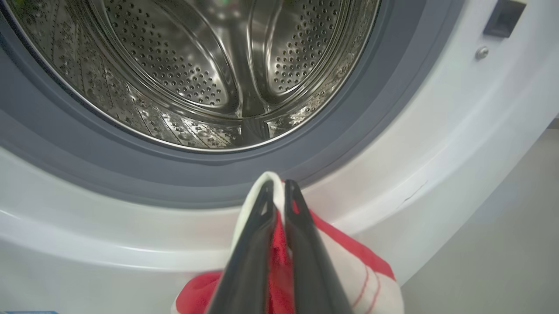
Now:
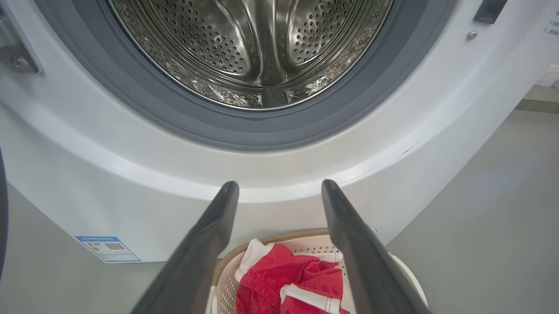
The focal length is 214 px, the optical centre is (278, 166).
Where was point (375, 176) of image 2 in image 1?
[371, 231]
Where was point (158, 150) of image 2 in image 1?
[84, 212]
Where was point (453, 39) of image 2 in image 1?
[458, 58]
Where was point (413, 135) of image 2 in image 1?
[415, 178]
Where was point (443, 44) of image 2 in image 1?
[445, 65]
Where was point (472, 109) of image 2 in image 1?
[489, 145]
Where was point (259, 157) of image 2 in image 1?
[219, 215]
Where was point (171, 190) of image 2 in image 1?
[112, 258]
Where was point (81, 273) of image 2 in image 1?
out of view
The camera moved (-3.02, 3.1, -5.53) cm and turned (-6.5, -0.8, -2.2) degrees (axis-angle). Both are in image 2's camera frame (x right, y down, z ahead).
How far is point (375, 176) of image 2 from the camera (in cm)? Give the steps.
Match in image 1: (371, 231)
Lens distortion: small
Corrected for the turn = (371, 231) rotated by (6.5, 0.8, 2.2) degrees = (370, 209)
Parallax in y = 209 - 176 = 33 px
Pixels from centre = 209 - 166 = 43 px
Depth = (focal length * move down - pixels from centre * move ahead) / parallax = (214 * 3.1 - 43 * (-5.53)) / 33 = (663.4 - (-237.79)) / 33 = 901.19 / 33 = 27.3 cm
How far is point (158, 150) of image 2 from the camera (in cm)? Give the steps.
Match in image 1: (84, 212)
Lens distortion: too large to triangulate
Depth ~ 23.6 cm
